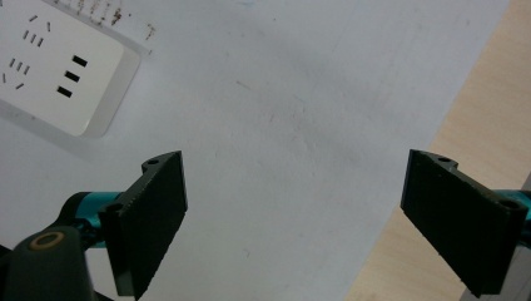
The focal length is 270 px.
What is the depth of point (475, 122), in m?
0.258
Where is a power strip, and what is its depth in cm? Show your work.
Position in the image: (69, 68)
Edge pixels: (29, 113), (75, 20)
Size in the image = sqrt((75 - 29)^2 + (113 - 20)^2) = 104 px
Actual size ≈ 8.5 cm
Depth = focal length * actual size / size in the image = 270 * 8.5 / 104 = 22.1 cm
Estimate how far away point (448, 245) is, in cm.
8.0
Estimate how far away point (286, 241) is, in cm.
25.7
